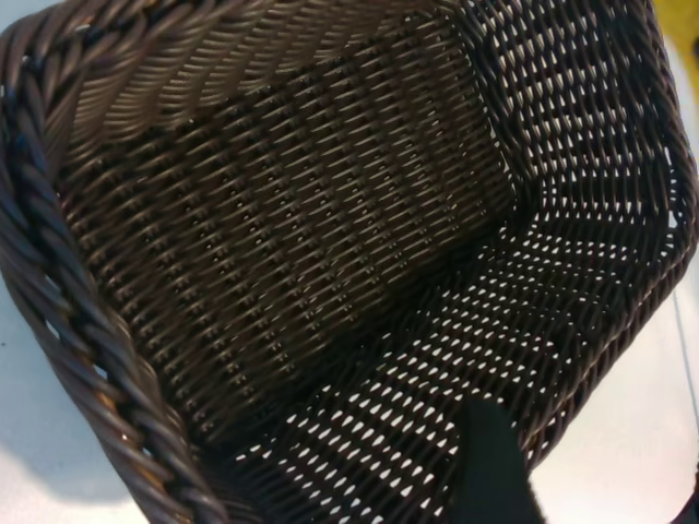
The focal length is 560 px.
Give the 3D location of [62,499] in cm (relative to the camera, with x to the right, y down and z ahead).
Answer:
(-8.0, 6.8, 15.5)

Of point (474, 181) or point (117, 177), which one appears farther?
point (474, 181)

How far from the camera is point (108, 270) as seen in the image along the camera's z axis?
0.15 metres

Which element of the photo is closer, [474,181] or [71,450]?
[71,450]

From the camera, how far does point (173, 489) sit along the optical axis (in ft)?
0.38

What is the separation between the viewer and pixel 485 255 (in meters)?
0.22

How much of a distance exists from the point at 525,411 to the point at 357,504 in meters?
0.05

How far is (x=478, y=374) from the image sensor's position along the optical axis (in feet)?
0.58

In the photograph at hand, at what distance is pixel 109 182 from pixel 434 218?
0.371 feet

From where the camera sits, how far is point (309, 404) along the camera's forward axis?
0.18 meters

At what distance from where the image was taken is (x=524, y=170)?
229mm

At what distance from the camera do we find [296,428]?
0.18 m

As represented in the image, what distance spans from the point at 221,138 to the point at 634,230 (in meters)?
0.15

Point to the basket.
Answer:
(78, 273)

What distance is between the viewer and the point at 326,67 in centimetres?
19.0

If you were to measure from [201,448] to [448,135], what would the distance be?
13.9 centimetres

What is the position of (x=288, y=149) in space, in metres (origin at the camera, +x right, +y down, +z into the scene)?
(-0.021, -0.032, 0.181)
